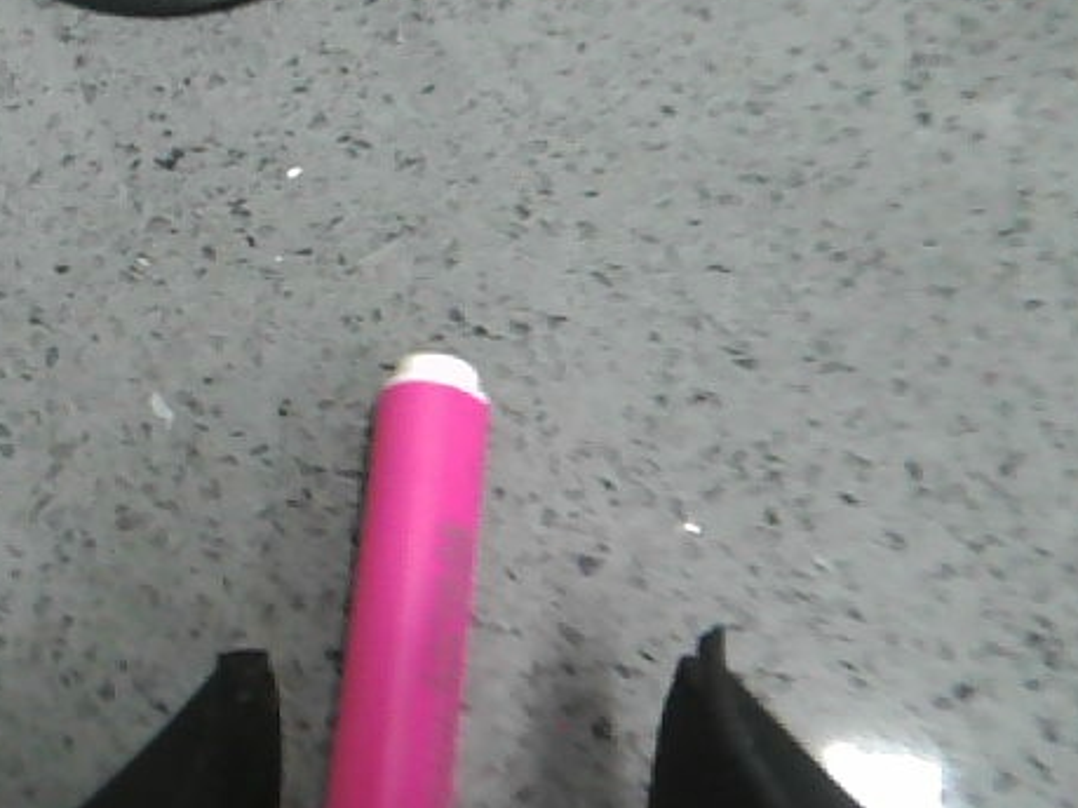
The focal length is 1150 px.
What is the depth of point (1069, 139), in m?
0.178
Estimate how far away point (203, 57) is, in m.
0.192
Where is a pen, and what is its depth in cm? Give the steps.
Position in the image: (407, 665)
Opposite edges: (341, 682), (461, 692)
Apparent span = √((461 − 341)² + (692 − 682)²) = 120 px
True span ≈ 1.5 cm
Distance = focal length × true span ÷ apparent span = 1150 × 1.5 ÷ 120 = 14.4 cm
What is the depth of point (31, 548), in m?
0.164
